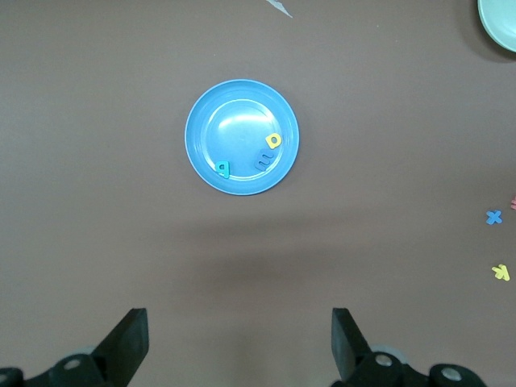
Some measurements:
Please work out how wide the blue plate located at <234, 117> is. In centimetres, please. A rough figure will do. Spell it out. twenty centimetres
